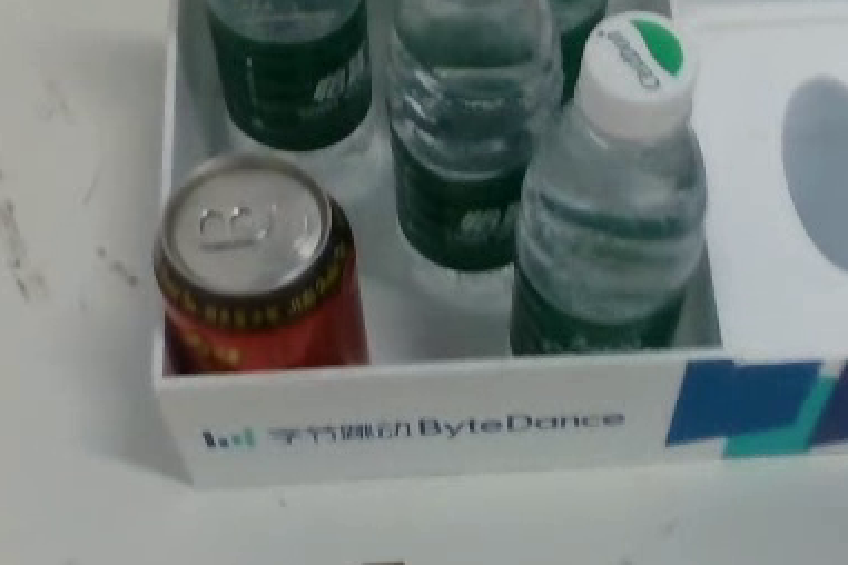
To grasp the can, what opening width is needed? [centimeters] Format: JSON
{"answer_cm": 6.2}

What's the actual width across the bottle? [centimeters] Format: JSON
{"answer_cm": 5.3}

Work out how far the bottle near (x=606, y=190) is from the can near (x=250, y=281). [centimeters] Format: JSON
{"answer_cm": 11.2}

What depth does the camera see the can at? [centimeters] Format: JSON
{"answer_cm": 41.4}

